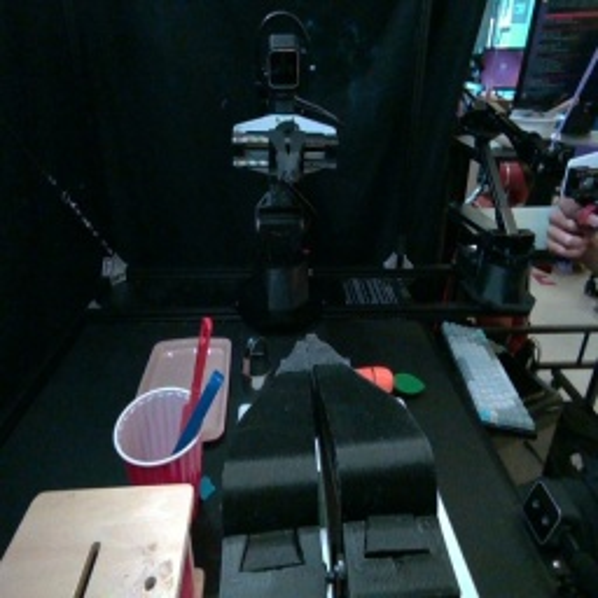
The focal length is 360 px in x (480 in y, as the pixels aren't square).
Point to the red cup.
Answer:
(160, 440)

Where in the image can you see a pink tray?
(174, 374)

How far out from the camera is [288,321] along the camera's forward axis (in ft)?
2.382
